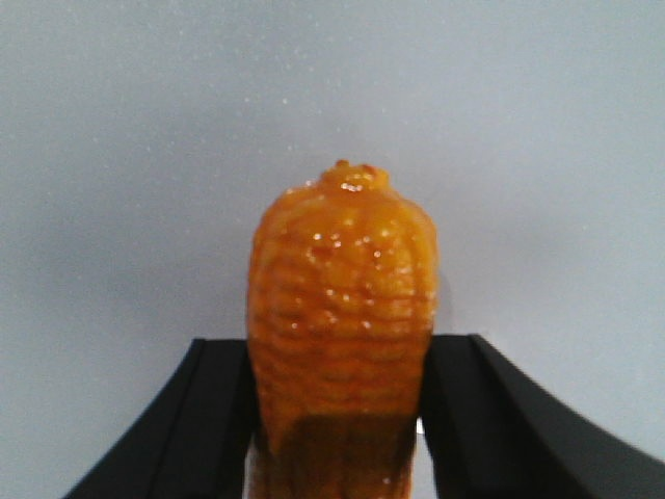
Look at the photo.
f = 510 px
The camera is 6.1 inches above the table.
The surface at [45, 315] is 0.0 inches above the table.
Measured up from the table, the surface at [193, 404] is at 2.7 inches.
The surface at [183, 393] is 2.6 inches above the table.
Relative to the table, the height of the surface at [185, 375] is 2.4 inches.
